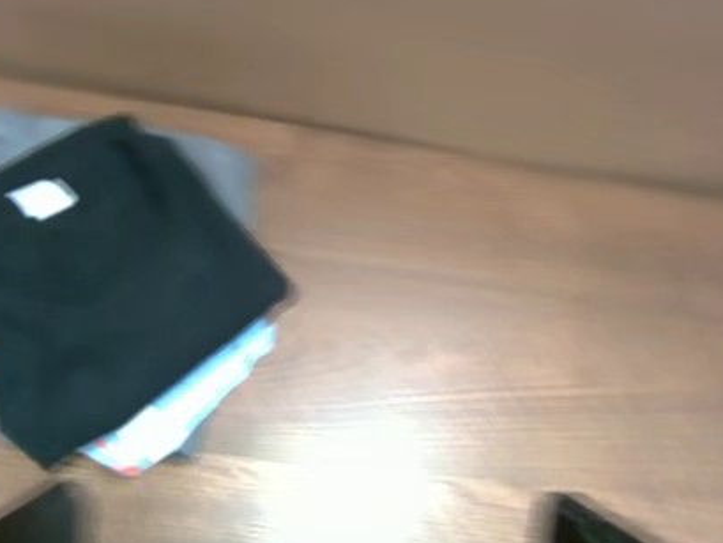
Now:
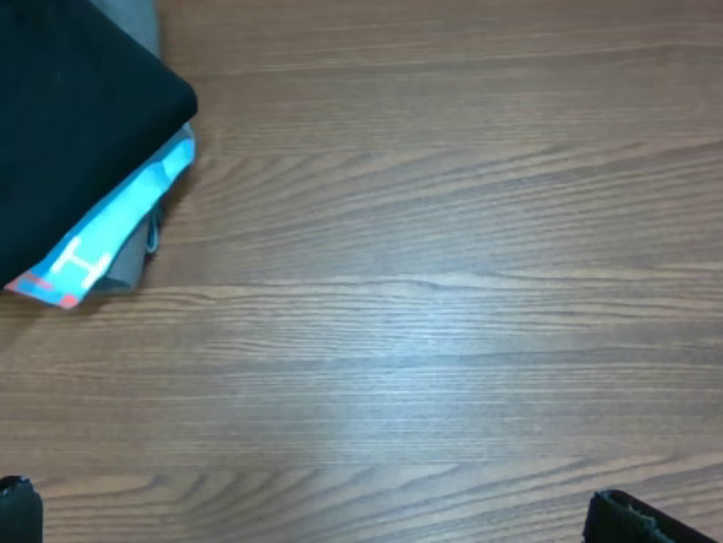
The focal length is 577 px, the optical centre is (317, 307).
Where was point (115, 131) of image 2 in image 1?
[221, 317]
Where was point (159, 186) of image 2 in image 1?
[241, 369]
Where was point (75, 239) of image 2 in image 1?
[150, 409]
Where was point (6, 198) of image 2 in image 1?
[106, 368]
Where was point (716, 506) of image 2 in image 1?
out of view
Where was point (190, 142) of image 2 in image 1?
[273, 328]
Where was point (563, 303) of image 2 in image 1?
hidden
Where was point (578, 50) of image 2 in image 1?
[605, 291]
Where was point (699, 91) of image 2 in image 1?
[702, 345]
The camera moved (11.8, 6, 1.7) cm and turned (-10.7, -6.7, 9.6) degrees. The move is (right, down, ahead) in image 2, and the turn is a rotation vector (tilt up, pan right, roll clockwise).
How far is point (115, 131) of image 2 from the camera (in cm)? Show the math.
Same point in image 1: (221, 317)
Lens distortion: small
Corrected for the turn = (221, 317) rotated by (10.7, 6.7, -9.6) degrees = (282, 220)
Shift in x = 282 - 115 = 167 px
Pixels from centre = 282 - 317 = -35 px
Depth = (focal length * move right - pixels from centre * move ahead) / shift = (577 * 11.8 - (-35) * 1.7) / 167 = (6808.6 - (-59.5)) / 167 = 6868.1 / 167 = 41.1 cm
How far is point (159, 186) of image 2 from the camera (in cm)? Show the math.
Same point in image 1: (241, 369)
Lens distortion: small
Corrected for the turn = (241, 369) rotated by (10.7, 6.7, -9.6) degrees = (311, 267)
Shift in x = 311 - 159 = 152 px
Pixels from centre = 311 - 317 = -6 px
Depth = (focal length * move right - pixels from centre * move ahead) / shift = (577 * 11.8 - (-6) * 1.7) / 152 = (6808.6 - (-10.2)) / 152 = 6818.8 / 152 = 44.9 cm
